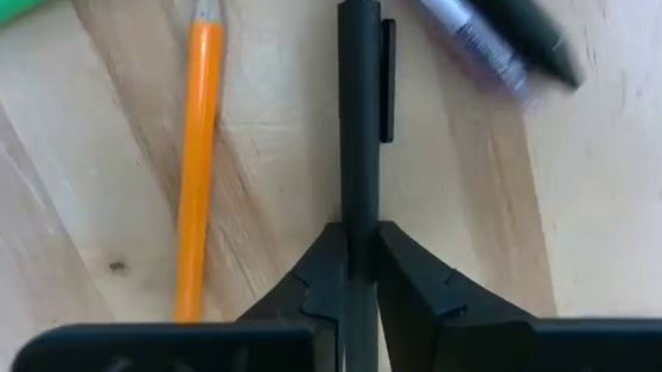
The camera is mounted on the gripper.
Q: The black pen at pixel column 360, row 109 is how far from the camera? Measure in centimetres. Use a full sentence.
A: Looking through the camera, the black pen at pixel column 360, row 109 is about 8.1cm away.
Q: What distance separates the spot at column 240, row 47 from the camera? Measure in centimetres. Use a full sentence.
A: The camera is separated from the spot at column 240, row 47 by 7.9cm.
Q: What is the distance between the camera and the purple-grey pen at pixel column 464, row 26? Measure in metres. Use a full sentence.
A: The purple-grey pen at pixel column 464, row 26 has a depth from the camera of 0.076m.
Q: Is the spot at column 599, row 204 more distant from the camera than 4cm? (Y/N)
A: Y
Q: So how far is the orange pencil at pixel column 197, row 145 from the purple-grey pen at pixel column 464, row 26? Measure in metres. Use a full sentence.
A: The straight-line distance between the orange pencil at pixel column 197, row 145 and the purple-grey pen at pixel column 464, row 26 is 0.061m.
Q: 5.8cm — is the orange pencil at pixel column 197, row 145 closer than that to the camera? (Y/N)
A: N
